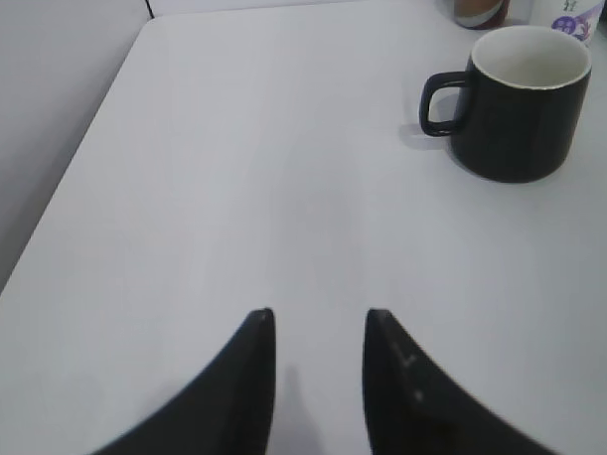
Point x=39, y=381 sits 0.307 m from the camera.
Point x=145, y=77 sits 0.522 m from the camera.
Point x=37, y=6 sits 0.433 m from the camera.
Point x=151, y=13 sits 0.618 m from the camera.
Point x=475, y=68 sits 0.338 m from the camera.
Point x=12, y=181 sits 0.418 m from the camera.
